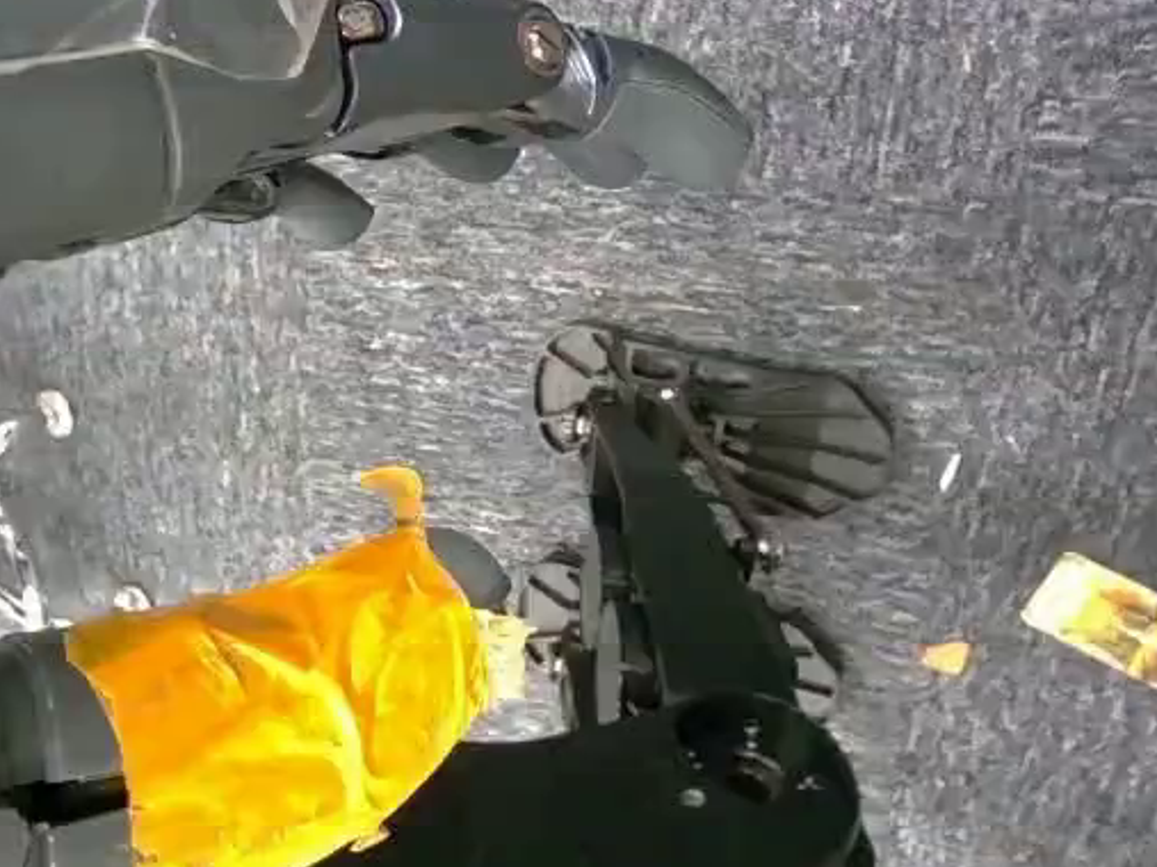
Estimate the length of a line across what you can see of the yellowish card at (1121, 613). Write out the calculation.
Actual size: about 5.4 cm
Edge pixels: (1098, 660), (1137, 582)
Size in the image = sqrt((1137 - 1098)^2 + (660 - 582)^2) = 87 px
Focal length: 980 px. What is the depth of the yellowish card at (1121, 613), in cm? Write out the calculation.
Distance = focal length * actual size / size in the image = 980 * 5.4 / 87 = 60.8 cm
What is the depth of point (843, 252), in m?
0.590
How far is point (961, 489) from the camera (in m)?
0.599
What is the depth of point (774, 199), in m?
0.600
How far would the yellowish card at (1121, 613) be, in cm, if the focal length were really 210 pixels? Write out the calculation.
Distance = focal length * actual size / size in the image = 210 * 5.4 / 87 = 13.0 cm
